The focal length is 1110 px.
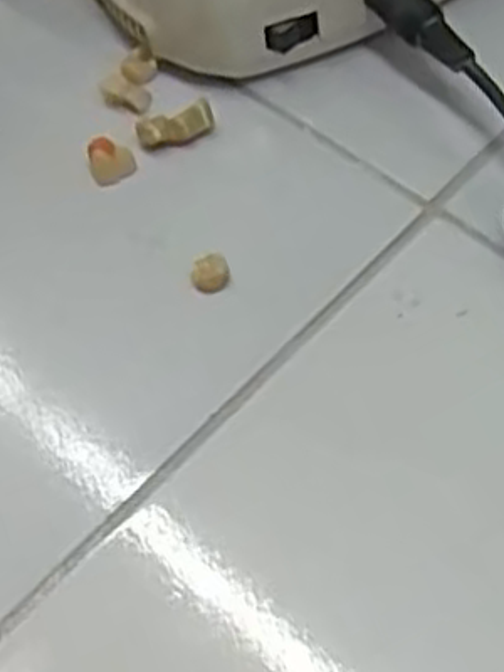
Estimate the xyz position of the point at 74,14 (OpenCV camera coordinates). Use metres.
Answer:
(-0.068, -0.122, 0.414)

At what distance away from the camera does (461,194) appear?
1.146 feet

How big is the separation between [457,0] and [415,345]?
14.0 centimetres

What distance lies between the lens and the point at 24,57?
43.8 centimetres

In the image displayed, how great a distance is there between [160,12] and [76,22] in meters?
0.064

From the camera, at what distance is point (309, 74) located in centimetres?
38.9

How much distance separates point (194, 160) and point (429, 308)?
26.3cm

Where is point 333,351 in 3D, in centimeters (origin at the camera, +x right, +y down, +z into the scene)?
(2.4, 0.5, 33.3)

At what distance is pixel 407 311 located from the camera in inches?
12.97

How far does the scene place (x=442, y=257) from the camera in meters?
0.336

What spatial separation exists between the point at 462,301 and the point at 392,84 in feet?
0.389

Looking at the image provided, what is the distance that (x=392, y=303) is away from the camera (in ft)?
1.081

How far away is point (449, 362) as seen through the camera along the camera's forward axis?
332 millimetres

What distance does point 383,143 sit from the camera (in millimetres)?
451

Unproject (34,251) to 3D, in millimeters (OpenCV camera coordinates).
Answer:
(-151, -59, 774)

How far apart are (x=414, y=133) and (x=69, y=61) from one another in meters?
0.144

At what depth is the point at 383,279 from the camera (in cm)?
33.3
